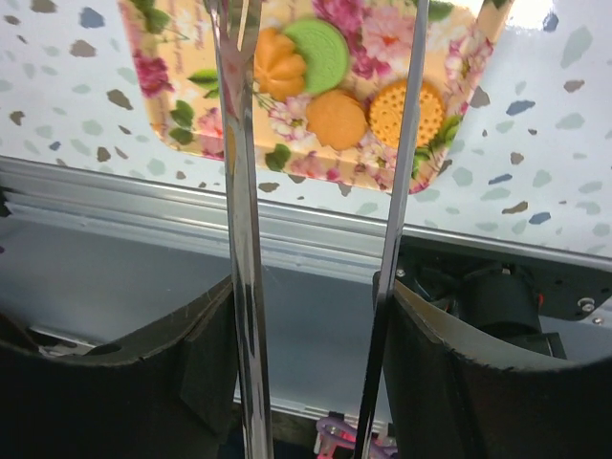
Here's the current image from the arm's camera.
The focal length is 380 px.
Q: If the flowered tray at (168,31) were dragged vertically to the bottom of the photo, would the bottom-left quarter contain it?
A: yes
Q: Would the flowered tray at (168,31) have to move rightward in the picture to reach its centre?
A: yes
